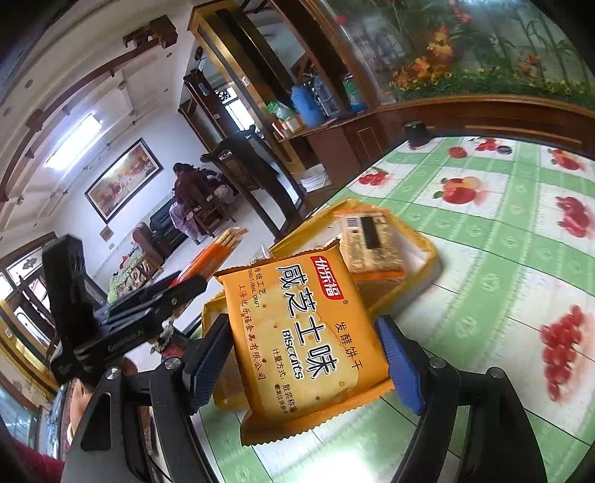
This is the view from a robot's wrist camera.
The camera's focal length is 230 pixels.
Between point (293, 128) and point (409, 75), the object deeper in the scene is point (293, 128).
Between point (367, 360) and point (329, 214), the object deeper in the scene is point (329, 214).
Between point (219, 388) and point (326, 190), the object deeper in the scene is point (326, 190).
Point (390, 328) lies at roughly 96 millimetres from the camera.
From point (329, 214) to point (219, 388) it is 285 millimetres.
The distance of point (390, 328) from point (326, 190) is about 1172 millimetres.
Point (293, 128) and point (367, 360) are 1998 millimetres apart.
